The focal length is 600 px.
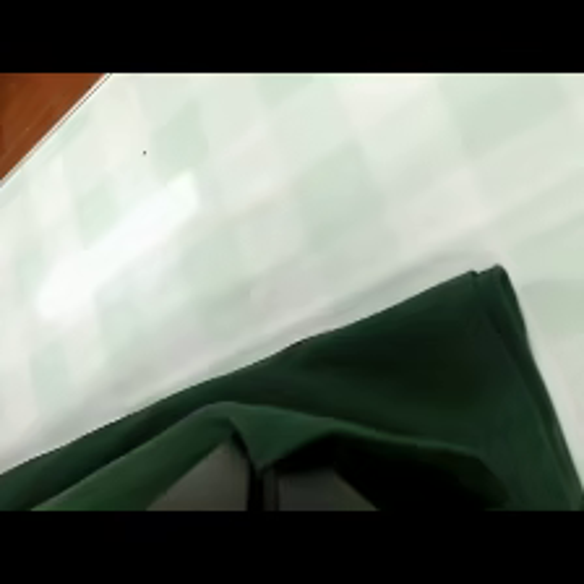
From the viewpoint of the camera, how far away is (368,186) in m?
0.26

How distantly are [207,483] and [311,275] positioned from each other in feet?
0.50

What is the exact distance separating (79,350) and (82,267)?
5.3 cm

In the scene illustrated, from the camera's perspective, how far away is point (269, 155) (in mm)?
298

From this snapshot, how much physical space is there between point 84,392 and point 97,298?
0.06m

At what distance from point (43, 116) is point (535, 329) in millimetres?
343

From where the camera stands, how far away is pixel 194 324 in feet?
1.05

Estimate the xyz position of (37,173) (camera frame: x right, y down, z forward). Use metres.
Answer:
(-0.151, -0.107, 0.419)

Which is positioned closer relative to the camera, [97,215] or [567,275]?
[567,275]

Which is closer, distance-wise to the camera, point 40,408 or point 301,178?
point 301,178

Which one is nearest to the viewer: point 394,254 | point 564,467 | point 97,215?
point 564,467

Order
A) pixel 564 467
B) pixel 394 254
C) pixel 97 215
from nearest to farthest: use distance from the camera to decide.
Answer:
pixel 564 467
pixel 394 254
pixel 97 215

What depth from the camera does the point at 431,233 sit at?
0.24 meters

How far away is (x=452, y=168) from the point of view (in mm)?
241

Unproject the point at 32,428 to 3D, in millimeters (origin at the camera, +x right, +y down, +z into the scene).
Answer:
(-146, 68, 395)

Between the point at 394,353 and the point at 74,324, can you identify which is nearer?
the point at 394,353

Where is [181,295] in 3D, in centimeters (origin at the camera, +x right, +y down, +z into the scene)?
(-3.9, -1.7, 32.6)

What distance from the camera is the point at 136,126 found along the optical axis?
360 mm

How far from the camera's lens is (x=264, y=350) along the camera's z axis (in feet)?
0.95

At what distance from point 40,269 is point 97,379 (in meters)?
0.10

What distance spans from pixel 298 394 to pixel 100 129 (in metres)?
0.23

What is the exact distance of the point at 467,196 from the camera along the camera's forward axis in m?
0.24

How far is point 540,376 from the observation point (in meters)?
0.21
